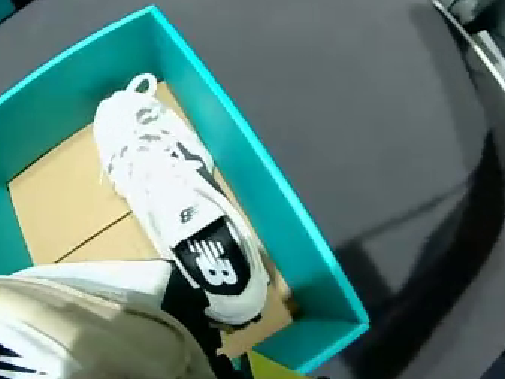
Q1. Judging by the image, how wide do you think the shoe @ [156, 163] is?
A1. about 3 inches

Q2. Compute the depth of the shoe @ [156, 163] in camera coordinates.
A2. about 11 inches

